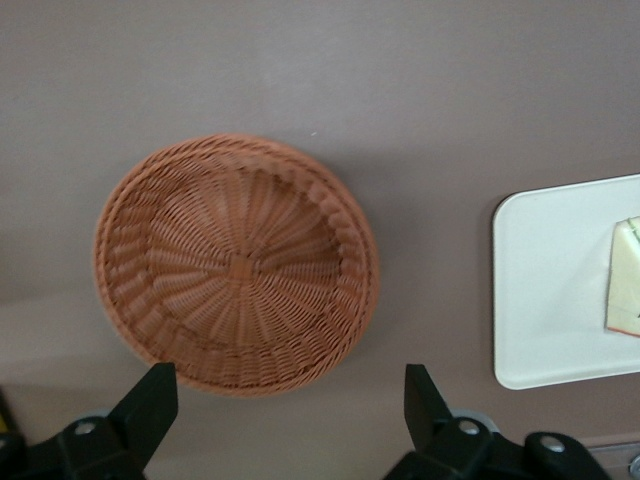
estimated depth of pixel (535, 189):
0.434 m
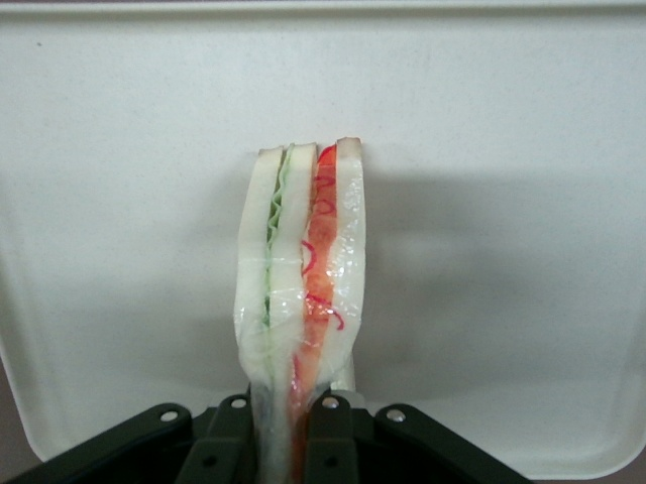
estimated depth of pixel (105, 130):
0.190 m
